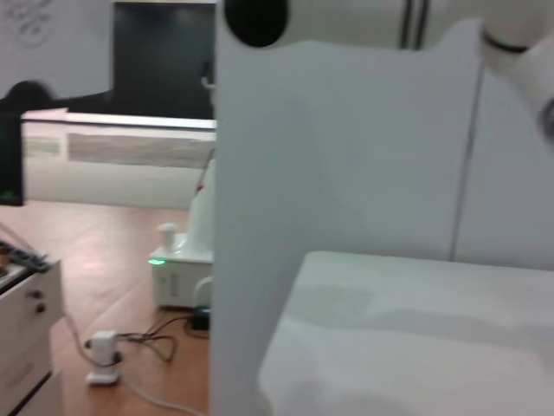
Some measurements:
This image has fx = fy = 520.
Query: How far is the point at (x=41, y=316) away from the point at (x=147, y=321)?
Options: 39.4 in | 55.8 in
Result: 39.4 in
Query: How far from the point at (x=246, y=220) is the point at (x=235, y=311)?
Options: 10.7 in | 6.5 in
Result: 6.5 in
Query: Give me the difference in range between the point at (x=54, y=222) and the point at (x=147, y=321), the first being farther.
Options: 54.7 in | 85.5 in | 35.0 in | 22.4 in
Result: 54.7 in
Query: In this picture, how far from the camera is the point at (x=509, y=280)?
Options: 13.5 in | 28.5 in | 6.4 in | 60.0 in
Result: 28.5 in
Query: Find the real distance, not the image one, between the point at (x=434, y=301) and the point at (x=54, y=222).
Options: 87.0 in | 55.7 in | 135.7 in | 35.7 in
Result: 135.7 in
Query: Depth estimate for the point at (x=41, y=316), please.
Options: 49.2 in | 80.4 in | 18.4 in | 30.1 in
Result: 49.2 in
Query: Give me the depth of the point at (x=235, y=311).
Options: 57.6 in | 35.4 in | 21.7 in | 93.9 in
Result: 35.4 in
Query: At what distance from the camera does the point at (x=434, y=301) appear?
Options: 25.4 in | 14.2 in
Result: 25.4 in
